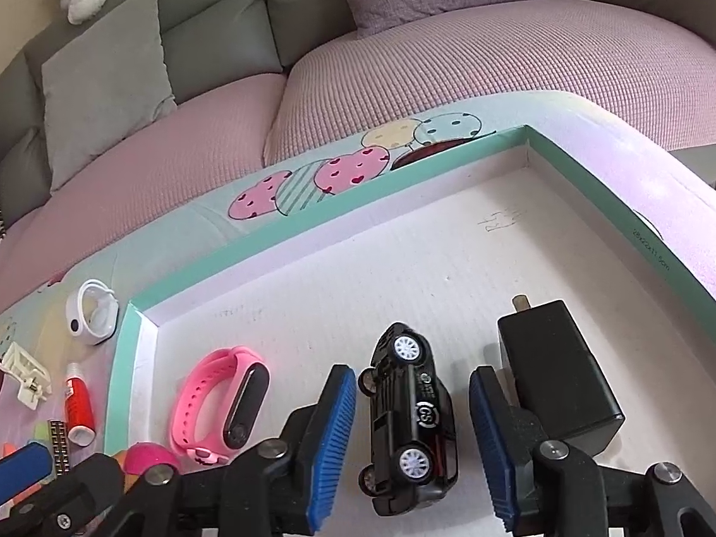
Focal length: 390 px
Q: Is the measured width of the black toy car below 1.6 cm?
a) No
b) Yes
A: a
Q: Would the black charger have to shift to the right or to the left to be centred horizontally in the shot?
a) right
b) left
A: b
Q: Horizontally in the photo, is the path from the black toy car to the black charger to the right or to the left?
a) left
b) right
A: b
